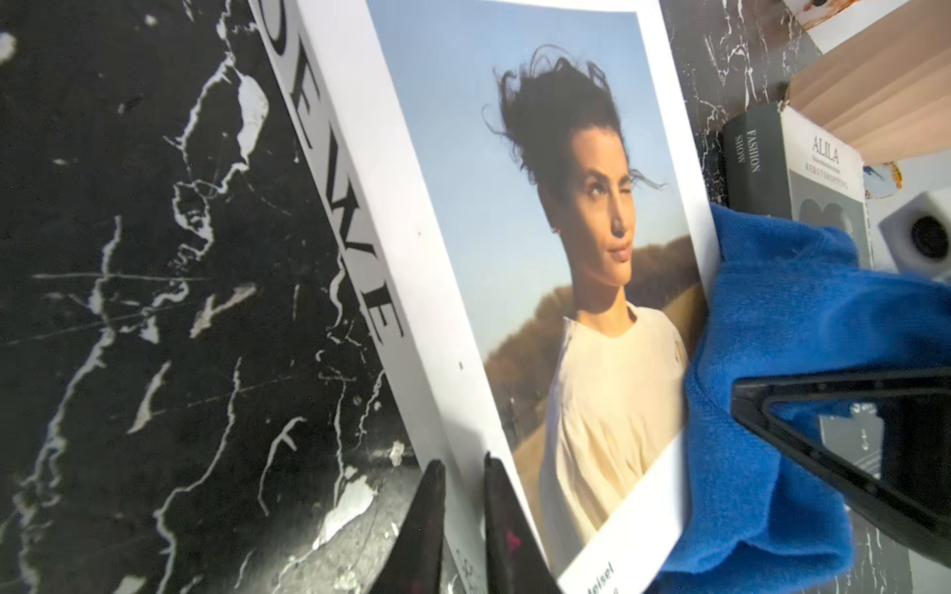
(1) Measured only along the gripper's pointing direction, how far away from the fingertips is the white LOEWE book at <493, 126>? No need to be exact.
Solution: 7 cm ahead.
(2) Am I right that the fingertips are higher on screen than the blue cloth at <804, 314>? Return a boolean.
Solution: False.
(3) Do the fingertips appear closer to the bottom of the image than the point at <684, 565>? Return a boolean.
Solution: False.
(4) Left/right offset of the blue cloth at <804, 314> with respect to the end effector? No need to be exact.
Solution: Probably 15 cm to the right.
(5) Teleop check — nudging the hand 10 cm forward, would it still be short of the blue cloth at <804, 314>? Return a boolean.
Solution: false
